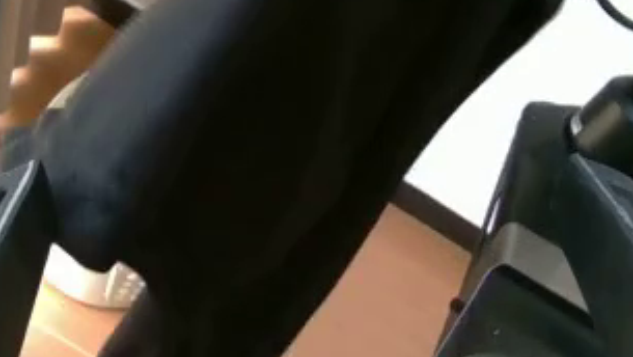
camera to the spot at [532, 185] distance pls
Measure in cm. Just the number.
62.8
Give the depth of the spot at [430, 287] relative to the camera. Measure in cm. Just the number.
176.2
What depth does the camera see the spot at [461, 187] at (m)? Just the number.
1.811
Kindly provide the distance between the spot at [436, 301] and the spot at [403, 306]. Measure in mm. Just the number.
105
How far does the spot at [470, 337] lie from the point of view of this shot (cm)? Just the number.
51.9
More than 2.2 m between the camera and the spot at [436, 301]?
No
